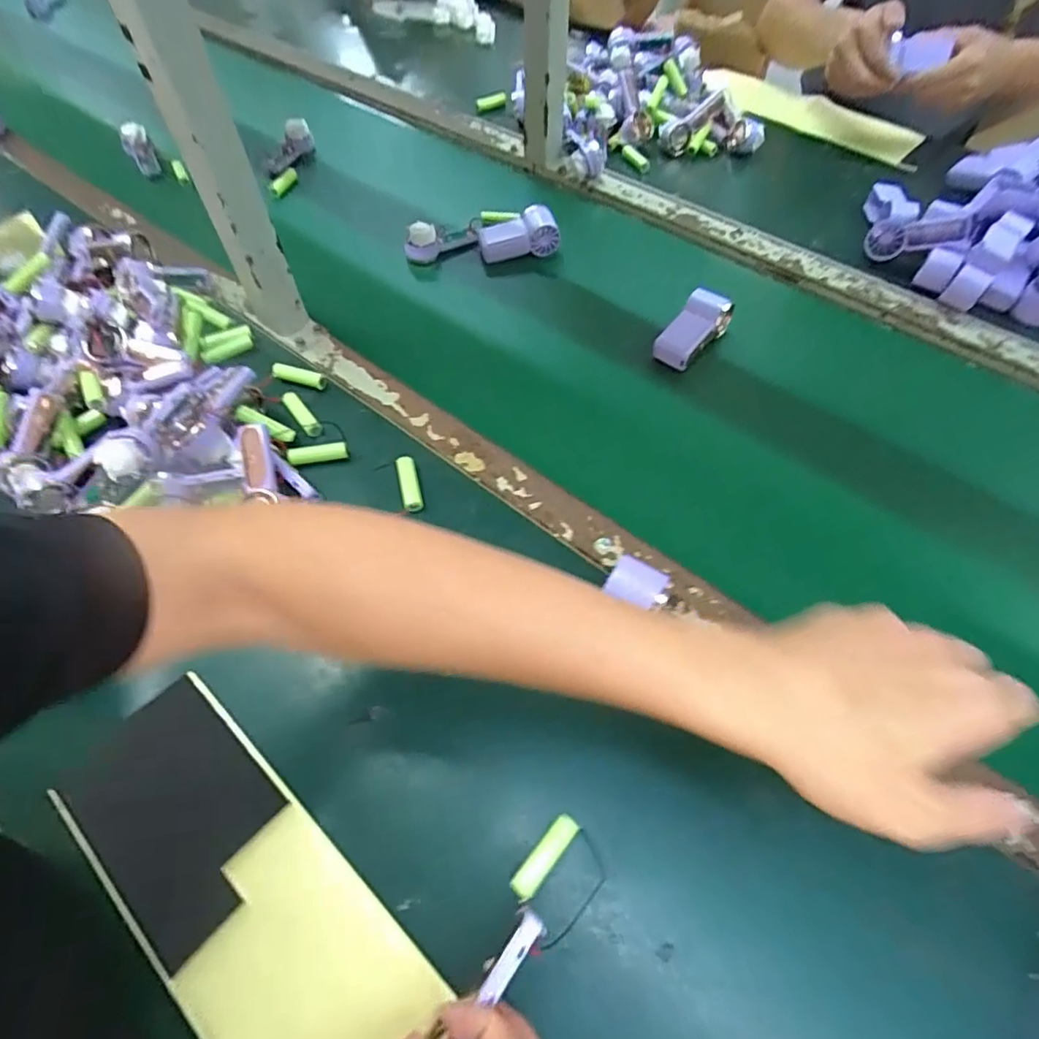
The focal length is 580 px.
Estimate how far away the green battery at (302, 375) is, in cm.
58.0
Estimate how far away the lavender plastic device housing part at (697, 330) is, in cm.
59.6
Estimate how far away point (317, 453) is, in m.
0.52
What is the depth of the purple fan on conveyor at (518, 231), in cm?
69.3
